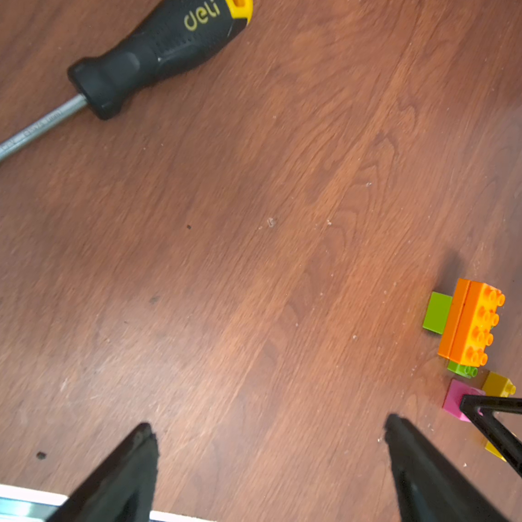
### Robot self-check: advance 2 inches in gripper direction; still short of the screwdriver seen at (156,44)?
Yes

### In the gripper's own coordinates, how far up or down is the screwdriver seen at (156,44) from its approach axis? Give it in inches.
4.1 inches up

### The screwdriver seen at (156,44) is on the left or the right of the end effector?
Left

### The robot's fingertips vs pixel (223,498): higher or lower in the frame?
Higher

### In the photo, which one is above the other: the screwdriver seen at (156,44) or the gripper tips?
The screwdriver seen at (156,44)

